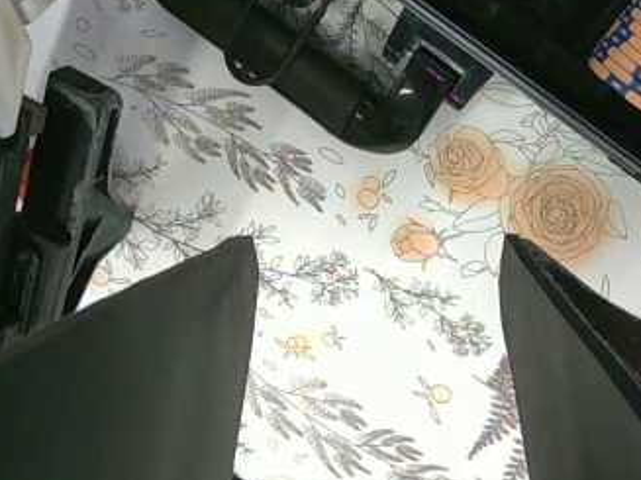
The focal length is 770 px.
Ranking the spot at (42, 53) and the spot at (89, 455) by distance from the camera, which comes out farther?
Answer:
The spot at (42, 53)
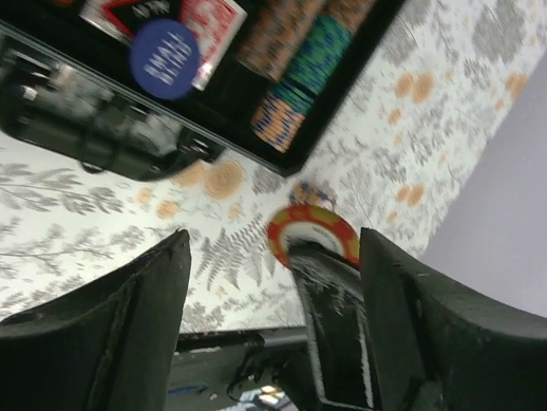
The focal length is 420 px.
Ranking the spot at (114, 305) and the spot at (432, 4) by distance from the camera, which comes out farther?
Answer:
The spot at (432, 4)
